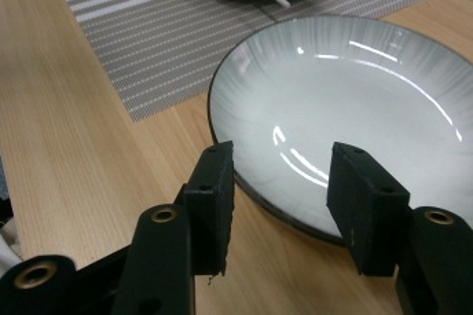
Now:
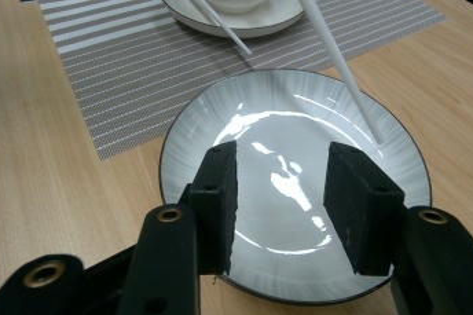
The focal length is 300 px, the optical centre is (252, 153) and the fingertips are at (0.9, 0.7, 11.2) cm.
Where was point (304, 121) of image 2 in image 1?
[354, 70]
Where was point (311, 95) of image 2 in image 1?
[360, 42]
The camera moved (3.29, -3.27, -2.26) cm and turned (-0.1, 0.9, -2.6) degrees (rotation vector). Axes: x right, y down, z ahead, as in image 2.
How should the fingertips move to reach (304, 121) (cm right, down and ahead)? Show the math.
Same point in image 1: (354, 70)
Lens distortion: small
With the camera's turn undone = (354, 70) rotated by (0.1, -0.9, 2.6) degrees = (352, 74)
Disparity in x = 352 - 304 = 48 px
Pixels from centre = 352 - 252 = 100 px
Depth = (focal length * move right - pixels from centre * move ahead) / disparity = (300 * 3.29 - 100 * (-2.26)) / 48 = (987 - (-226)) / 48 = 1213 / 48 = 25.3 cm
Right of the camera = (x - centre x) * depth / focal length = (304 - 252) * 25.3 / 300 = 4.4 cm
Down from the camera = (y - centre y) * depth / focal length = (121 - 153) * 25.3 / 300 = -2.7 cm
From the fingertips = (right, down, depth) - fingertips = (4.4, -2.7, 25.3) - (0.9, 0.7, 11.2) = (3.5, -3.4, 14.1) cm
Is that point where the fingertips would close? no
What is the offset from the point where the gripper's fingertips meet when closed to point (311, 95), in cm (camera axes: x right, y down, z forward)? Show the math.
Same point in image 1: (360, 42)
Lens distortion: small
With the camera's turn undone = (360, 42) rotated by (0.1, -0.9, 2.6) degrees = (360, 47)
Disparity in x = 360 - 311 = 49 px
Pixels from centre = 360 - 252 = 108 px
Depth = (focal length * move right - pixels from centre * move ahead) / disparity = (300 * 3.29 - 108 * (-2.26)) / 49 = (987 - (-244.08)) / 49 = 1231.08 / 49 = 25.1 cm
Right of the camera = (x - centre x) * depth / focal length = (311 - 252) * 25.1 / 300 = 4.9 cm
Down from the camera = (y - centre y) * depth / focal length = (95 - 153) * 25.1 / 300 = -4.9 cm
From the fingertips = (right, down, depth) - fingertips = (4.9, -4.9, 25.1) - (0.9, 0.7, 11.2) = (4.0, -5.6, 13.9) cm
Is that point where the fingertips would close? no
